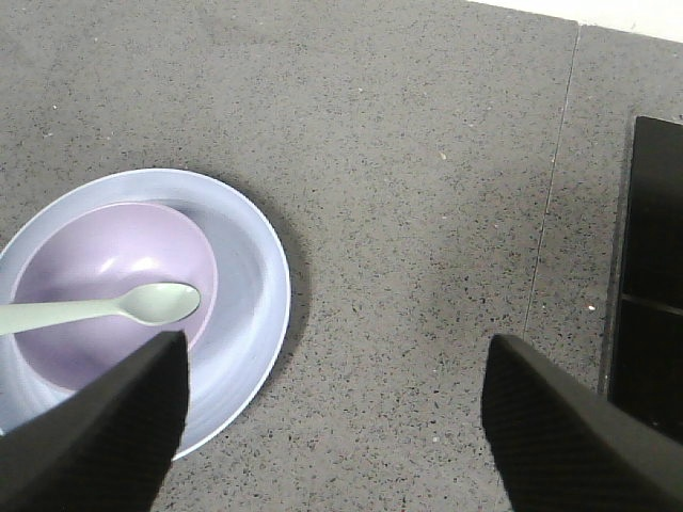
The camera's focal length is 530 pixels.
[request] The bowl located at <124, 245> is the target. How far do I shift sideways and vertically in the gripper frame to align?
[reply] 6.6 in left and 3.2 in down
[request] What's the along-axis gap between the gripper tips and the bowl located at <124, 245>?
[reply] 11.2 in
